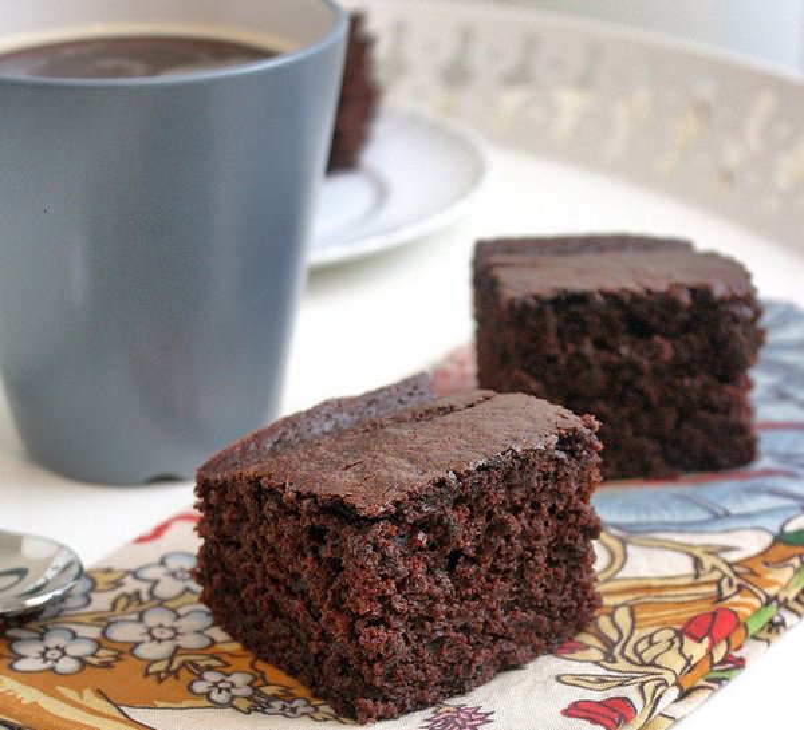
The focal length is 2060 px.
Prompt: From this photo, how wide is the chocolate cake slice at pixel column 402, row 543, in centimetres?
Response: 5.7

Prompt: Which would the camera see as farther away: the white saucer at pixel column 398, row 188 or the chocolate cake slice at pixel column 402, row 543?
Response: white saucer

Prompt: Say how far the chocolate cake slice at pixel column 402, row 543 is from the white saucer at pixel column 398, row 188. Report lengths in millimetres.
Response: 223

